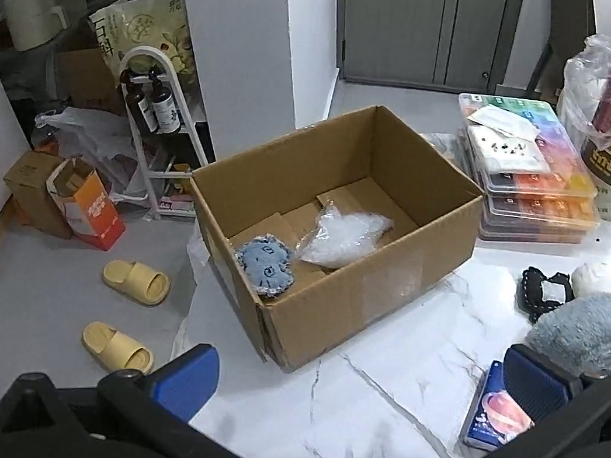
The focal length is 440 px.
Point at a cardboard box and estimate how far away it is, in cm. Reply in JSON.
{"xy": [362, 161], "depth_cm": 46.3}
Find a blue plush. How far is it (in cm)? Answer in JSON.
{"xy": [593, 332], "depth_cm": 29.6}
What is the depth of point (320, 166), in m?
0.43
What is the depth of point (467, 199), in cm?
36.3
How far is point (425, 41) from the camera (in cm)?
179.9
